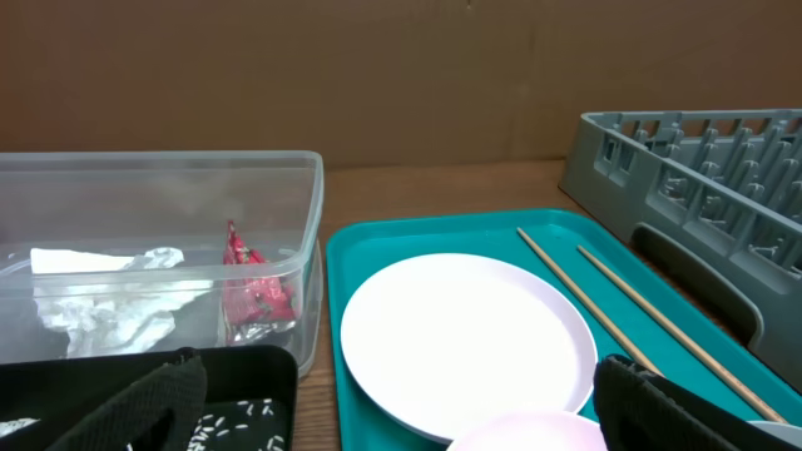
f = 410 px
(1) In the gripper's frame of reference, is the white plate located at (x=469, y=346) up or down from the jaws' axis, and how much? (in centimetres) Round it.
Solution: down 15 centimetres
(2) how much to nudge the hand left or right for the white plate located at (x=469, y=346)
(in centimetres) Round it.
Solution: right 5 centimetres
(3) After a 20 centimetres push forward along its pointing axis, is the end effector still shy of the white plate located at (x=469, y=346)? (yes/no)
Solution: no
